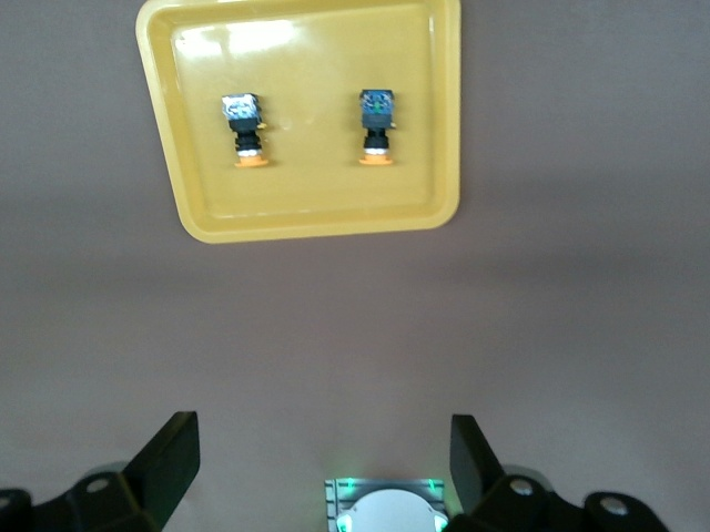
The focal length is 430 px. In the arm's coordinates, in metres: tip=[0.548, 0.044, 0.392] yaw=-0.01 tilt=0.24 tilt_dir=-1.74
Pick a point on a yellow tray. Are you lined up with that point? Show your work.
Yellow tray: pixel (166, 122)
Spot straight below the gripper: (357, 205)
Gap right in the picture ≈ -0.209 m
Gap up in the picture ≈ 0.104 m
Picture right, in the arm's axes = (cos(yaw), sin(yaw)) = (cos(-0.01), sin(-0.01)) = (1.000, -0.010)
Picture up, in the arm's axes = (-sin(yaw), cos(yaw)) = (0.010, 1.000)
Move = gap right × picture right + gap up × picture up = -0.209 × (1.000, -0.010) + 0.104 × (0.010, 1.000) = (-0.208, 0.106) m
Goal = tip + move = (0.548, 0.044) + (-0.208, 0.106) = (0.340, 0.150) m
Length of the move = √((-0.208)² + 0.106²) = 0.233 m
Lined up (within 0.02 m)? 0.233 ≥ 0.02, so no
